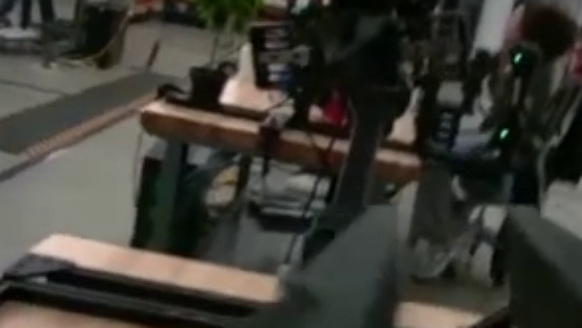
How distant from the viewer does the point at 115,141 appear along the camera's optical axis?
4.491 m

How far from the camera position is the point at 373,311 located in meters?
0.072

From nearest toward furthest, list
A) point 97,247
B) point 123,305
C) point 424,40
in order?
1. point 424,40
2. point 123,305
3. point 97,247

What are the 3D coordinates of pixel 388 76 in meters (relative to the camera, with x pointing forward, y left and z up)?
(0.557, -0.087, 0.078)

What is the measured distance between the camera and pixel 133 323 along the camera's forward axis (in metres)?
0.811

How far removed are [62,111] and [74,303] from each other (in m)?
4.303

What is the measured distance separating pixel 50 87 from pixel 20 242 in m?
2.677

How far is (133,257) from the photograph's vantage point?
95.1 cm

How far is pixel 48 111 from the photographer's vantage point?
189.76 inches

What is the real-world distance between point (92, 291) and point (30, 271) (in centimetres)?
8.5

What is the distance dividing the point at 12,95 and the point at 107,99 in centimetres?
65.0

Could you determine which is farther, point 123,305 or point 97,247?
point 97,247

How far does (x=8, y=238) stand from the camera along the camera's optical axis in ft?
9.888

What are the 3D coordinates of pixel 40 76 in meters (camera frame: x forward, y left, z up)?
(5.580, 1.994, 0.728)

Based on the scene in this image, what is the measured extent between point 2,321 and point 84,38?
5726mm

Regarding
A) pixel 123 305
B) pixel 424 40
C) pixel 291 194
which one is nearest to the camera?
pixel 424 40

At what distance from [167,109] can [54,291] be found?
3.774 ft

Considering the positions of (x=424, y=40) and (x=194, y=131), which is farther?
(x=194, y=131)

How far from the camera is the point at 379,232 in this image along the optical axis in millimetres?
95

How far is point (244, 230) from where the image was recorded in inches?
115.27

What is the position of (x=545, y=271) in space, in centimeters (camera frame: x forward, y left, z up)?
(8.1, -3.3, -1.4)

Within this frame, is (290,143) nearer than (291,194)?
Yes

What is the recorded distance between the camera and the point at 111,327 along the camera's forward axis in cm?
79.7
